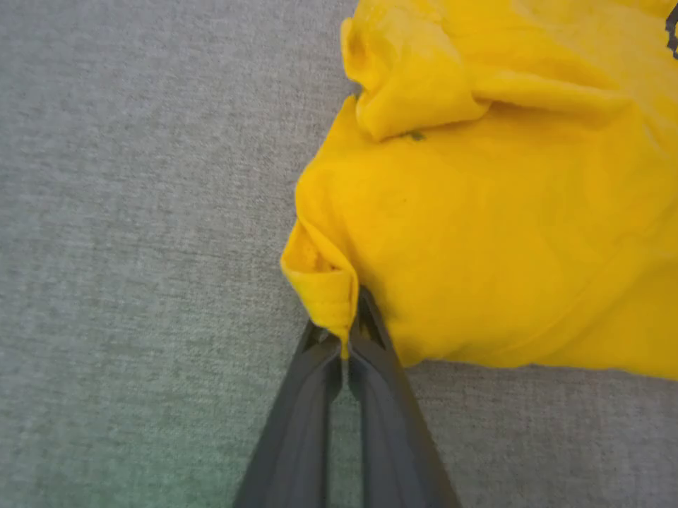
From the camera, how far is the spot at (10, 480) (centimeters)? 8.5 cm or so.
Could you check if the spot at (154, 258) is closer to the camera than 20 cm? Yes.
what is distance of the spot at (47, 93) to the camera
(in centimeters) Approximately 12.3 cm.
